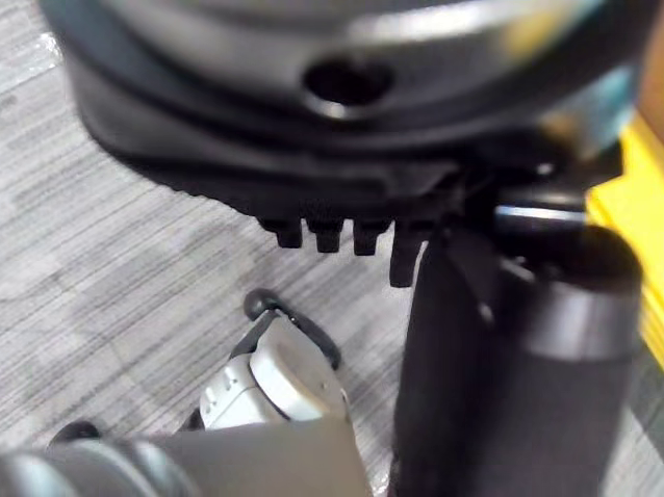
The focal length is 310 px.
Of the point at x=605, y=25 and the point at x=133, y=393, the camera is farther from the point at x=133, y=393.
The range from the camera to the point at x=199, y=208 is 56.9 cm.
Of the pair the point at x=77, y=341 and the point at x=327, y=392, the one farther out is the point at x=77, y=341.
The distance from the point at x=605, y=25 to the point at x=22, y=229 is 73.4 cm.
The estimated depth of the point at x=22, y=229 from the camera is 52.9 cm.
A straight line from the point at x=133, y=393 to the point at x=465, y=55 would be 67.3 cm long.
